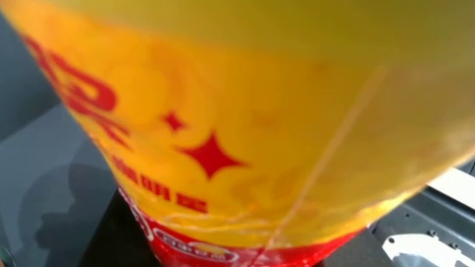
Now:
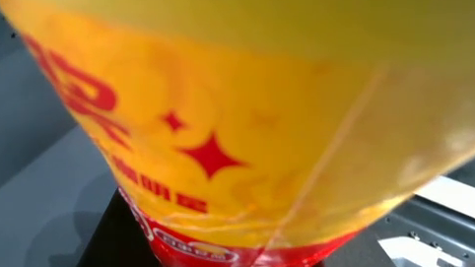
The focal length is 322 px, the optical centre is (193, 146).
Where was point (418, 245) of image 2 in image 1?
[437, 245]
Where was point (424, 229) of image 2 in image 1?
[444, 228]
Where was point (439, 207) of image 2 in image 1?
[461, 206]
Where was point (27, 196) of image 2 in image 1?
[40, 147]
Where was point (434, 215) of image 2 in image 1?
[457, 215]
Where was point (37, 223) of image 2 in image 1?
[50, 176]
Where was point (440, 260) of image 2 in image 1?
[458, 262]
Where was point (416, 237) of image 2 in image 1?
[435, 237]
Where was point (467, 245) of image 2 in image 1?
out of view
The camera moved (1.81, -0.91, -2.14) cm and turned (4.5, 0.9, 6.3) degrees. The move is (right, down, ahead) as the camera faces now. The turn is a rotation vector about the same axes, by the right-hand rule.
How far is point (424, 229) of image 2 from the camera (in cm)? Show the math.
Match in image 1: (444, 228)
Lens distortion: small
With the camera's turn undone = (444, 228) rotated by (-4.5, -0.9, -6.3) degrees = (450, 226)
Shift in x = 450 - 424 = 26 px
Pixels from centre = 450 - 193 = 257 px
Depth = (focal length × move right - pixels from centre × move ahead) / shift = (322 × 1.81 - 257 × (-2.14)) / 26 = (582.82 - (-549.98)) / 26 = 1132.8 / 26 = 43.6 cm
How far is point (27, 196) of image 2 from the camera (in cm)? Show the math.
Match in image 1: (40, 147)
Lens distortion: small
With the camera's turn undone = (40, 147) rotated by (-4.5, -0.9, -6.3) degrees = (35, 190)
Shift in x = 35 - 27 = 8 px, too small to triangulate
Depth ≈ 28.0 cm
